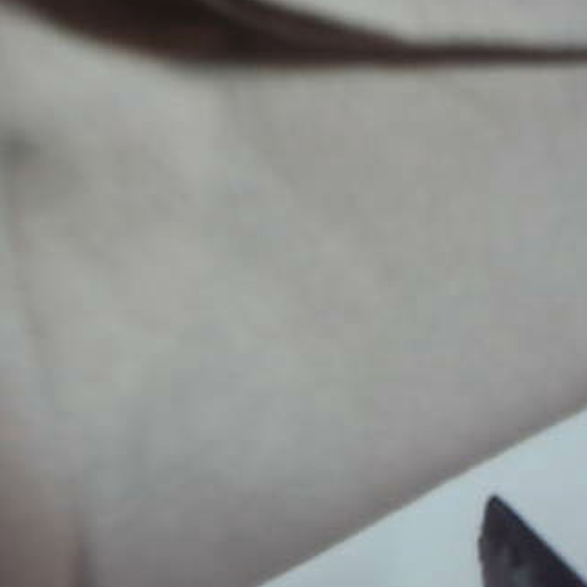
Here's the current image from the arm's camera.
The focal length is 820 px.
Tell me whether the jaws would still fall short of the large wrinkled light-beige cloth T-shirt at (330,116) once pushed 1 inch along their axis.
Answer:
Yes.
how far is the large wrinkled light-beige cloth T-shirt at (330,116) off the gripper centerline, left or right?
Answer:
0.02 meters right.
